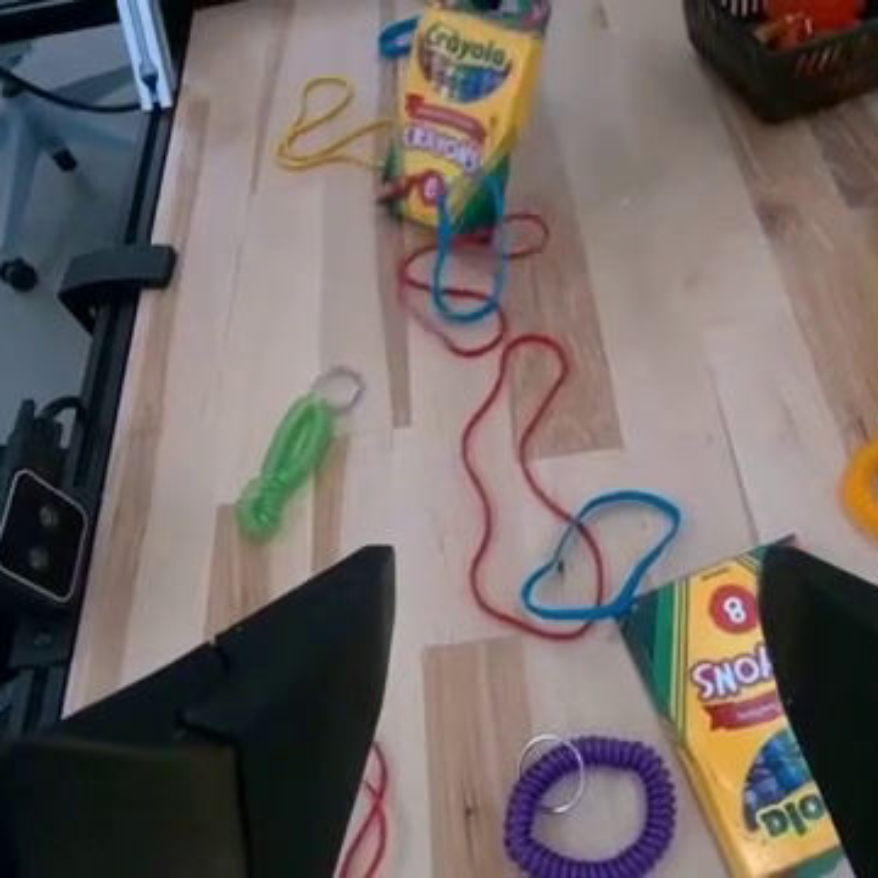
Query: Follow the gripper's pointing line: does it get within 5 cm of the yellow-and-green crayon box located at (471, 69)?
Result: No.
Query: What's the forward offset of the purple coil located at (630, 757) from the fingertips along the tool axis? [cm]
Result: Along the tool axis, the purple coil located at (630, 757) sits beyond the tool tip by 11.7 cm.
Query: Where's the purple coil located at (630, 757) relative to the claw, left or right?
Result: With the gripper as reference, the purple coil located at (630, 757) sits to the right.
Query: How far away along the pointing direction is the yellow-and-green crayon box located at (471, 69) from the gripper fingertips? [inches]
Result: Along the gripper's pointing direction, the yellow-and-green crayon box located at (471, 69) lies ahead of the fingertips by 12.1 in.
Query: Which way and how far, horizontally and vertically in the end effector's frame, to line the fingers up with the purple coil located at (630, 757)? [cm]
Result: To center the purple coil located at (630, 757) on the tool axis, the gripper moves 3.3 cm right and 13.8 cm down.
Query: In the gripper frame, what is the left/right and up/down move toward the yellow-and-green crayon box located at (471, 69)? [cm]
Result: Aligning the claw with the yellow-and-green crayon box located at (471, 69) in the gripper's own frame takes 2.5 cm left and 8.9 cm up.
